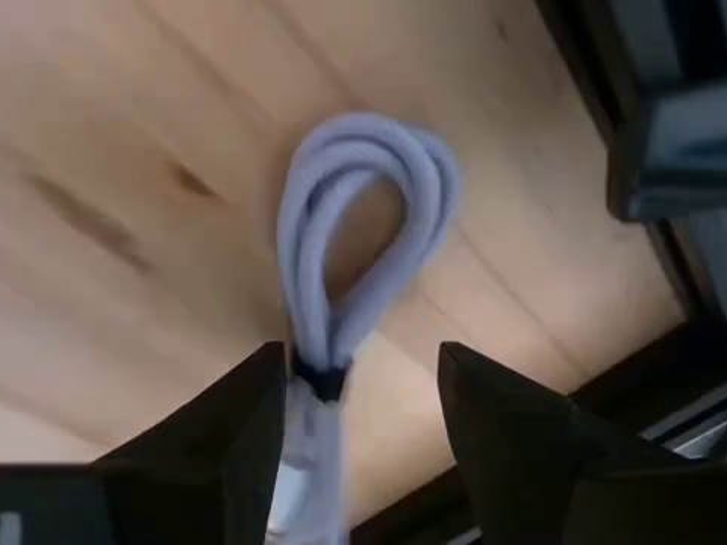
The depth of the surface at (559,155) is 10.6 centimeters.
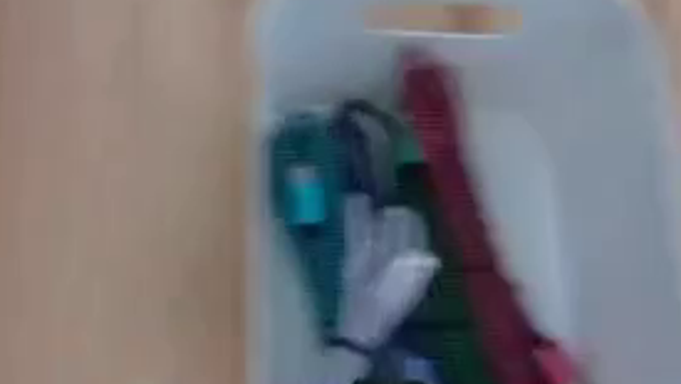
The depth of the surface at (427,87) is 32.6 centimeters.
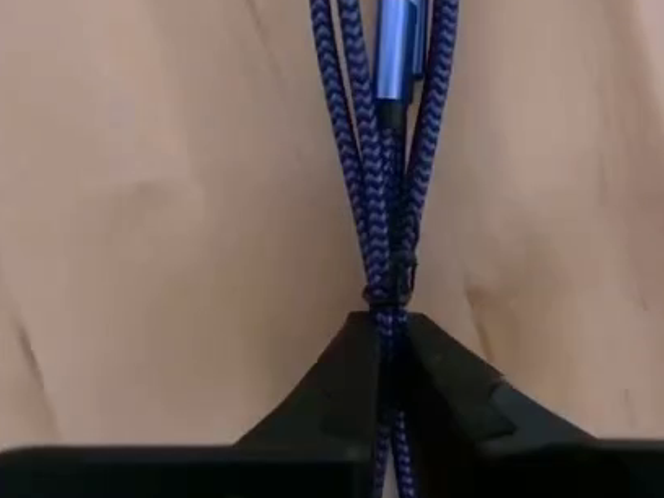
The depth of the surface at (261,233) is 11.0 centimeters.
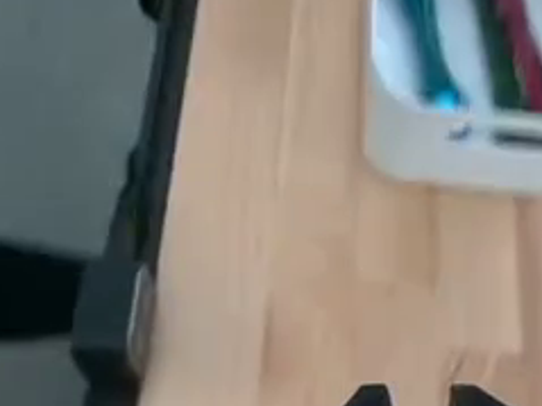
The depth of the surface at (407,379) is 36.3 centimeters.
